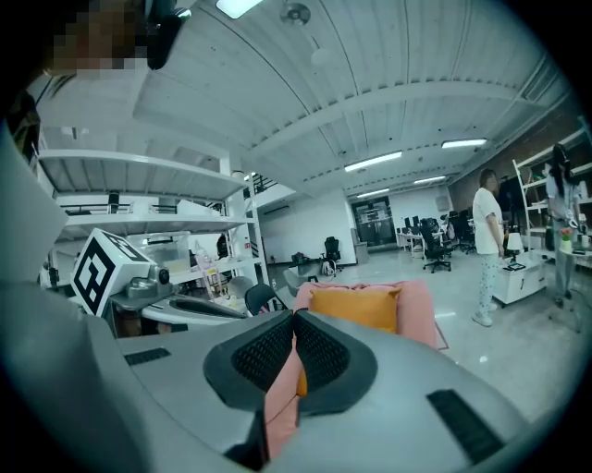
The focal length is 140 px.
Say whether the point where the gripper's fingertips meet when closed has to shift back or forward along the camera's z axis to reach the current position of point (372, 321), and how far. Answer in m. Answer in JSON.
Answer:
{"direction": "forward", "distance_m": 0.302}

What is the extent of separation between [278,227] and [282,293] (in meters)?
2.978

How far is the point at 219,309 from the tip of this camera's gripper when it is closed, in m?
0.093

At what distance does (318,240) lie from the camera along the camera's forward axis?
4.873 m

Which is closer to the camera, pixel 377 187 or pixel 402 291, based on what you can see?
pixel 402 291

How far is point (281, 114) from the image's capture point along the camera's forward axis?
5.013 ft

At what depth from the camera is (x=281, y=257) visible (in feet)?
17.913

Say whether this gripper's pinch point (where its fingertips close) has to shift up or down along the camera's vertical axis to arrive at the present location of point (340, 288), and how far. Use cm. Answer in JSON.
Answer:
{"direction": "down", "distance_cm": 19.6}

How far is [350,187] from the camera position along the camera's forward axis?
492.2 cm

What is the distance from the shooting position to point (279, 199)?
4.370 meters

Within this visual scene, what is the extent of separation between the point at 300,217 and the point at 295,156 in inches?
102.90

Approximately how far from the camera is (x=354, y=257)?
4.488 meters

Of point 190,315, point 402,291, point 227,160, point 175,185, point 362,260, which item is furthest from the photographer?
point 362,260

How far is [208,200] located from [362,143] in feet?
9.808

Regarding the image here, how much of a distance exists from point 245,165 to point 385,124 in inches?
105.53

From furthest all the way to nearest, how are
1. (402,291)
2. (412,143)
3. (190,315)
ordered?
(412,143) → (402,291) → (190,315)

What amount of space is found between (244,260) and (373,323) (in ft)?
3.815

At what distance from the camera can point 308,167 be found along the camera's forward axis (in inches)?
126.23

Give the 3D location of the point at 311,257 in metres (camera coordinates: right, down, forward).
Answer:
(0.525, 0.624, 4.998)

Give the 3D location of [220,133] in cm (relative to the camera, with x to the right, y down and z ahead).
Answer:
(-113.8, -160.0, 162.1)

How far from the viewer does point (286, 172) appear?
3225 millimetres

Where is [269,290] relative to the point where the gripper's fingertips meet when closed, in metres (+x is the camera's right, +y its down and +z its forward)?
(-0.266, 0.455, 1.234)

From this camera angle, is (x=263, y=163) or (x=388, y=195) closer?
(x=263, y=163)

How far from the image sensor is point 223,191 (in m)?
1.445

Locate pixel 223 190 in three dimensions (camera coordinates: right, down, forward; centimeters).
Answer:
(-83.8, -56.6, 143.2)

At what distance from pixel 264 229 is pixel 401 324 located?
5.627m

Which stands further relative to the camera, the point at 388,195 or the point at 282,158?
the point at 388,195
